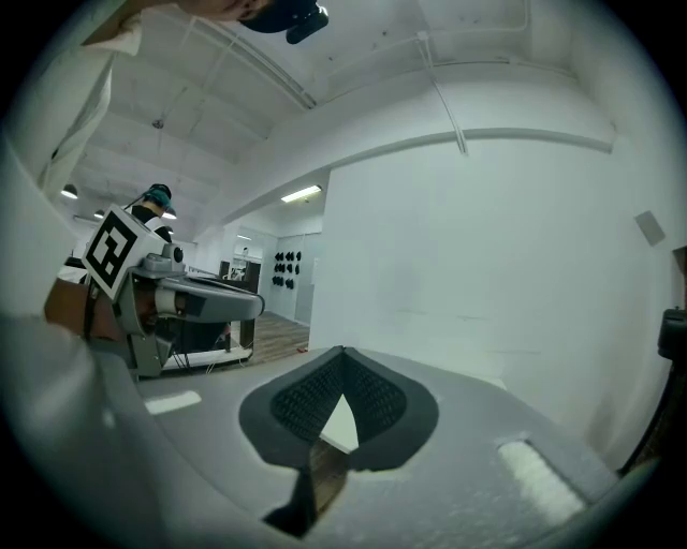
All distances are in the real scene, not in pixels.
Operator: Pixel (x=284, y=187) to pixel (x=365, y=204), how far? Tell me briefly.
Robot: As the crow flies, pixel (x=284, y=187) to pixel (x=365, y=204) is 104.4 cm.
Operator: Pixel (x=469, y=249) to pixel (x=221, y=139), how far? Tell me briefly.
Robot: As the crow flies, pixel (x=469, y=249) to pixel (x=221, y=139) is 408.5 cm.
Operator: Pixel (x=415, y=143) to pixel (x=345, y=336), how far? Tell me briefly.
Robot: As the crow flies, pixel (x=415, y=143) to pixel (x=345, y=336) is 131.0 cm.
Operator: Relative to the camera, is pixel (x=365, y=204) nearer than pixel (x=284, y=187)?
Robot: yes
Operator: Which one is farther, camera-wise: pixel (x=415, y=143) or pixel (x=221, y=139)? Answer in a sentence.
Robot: Between pixel (x=221, y=139) and pixel (x=415, y=143), the one that lies farther from the camera is pixel (x=221, y=139).
